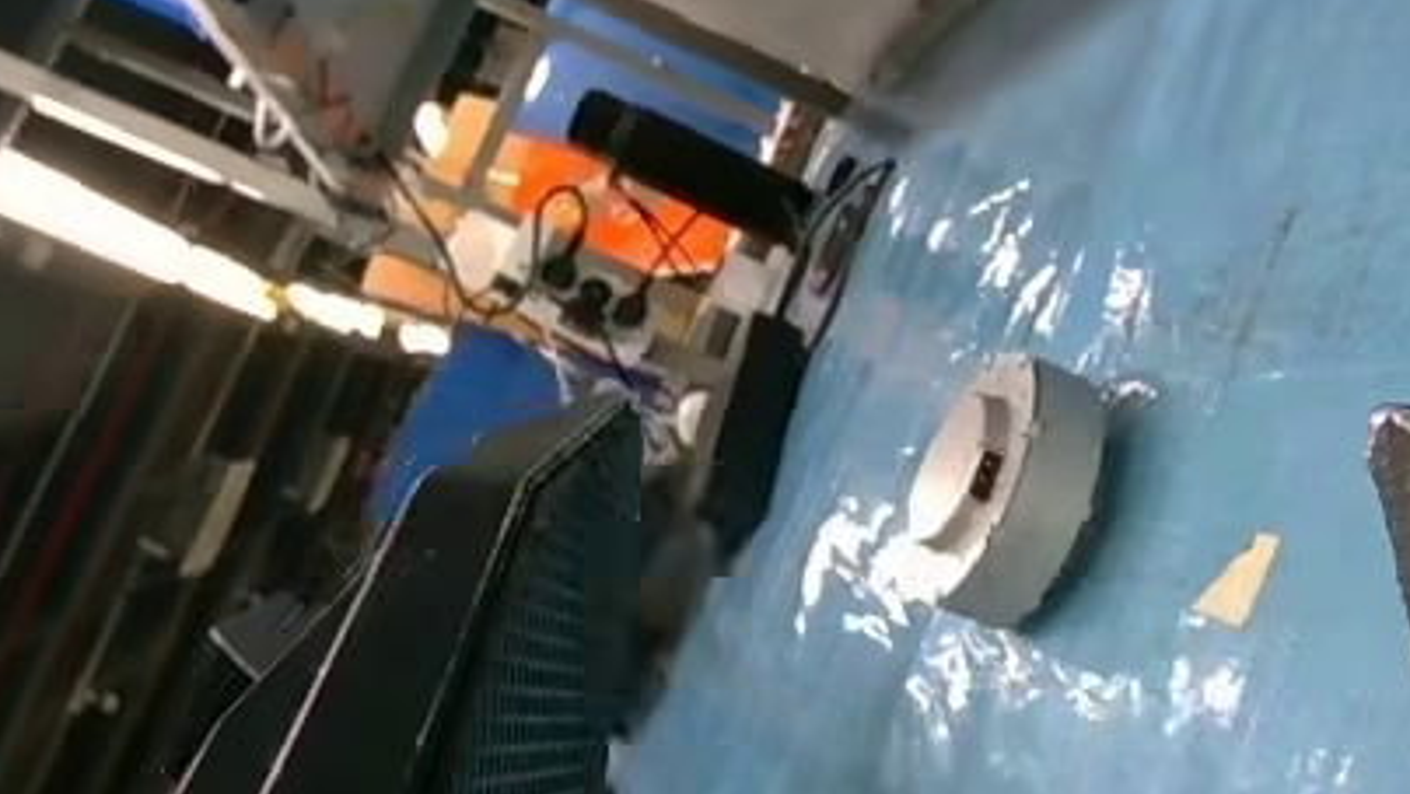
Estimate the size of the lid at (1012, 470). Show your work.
Physical size ≈ 8.2 cm
Edge pixels: (960, 615), (1051, 366)
Apparent size = √((1051 − 960)² + (615 − 366)²) = 265 px
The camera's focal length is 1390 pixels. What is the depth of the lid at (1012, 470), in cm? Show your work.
Depth = focal length × physical size / apparent size = 1390 × 8.2 / 265 = 43.0 cm
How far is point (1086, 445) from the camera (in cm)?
42.3
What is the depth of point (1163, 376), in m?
0.43
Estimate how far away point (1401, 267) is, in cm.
32.4
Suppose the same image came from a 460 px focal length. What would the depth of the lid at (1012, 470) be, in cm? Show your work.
Depth = focal length × physical size / apparent size = 460 × 8.2 / 265 = 14.2 cm
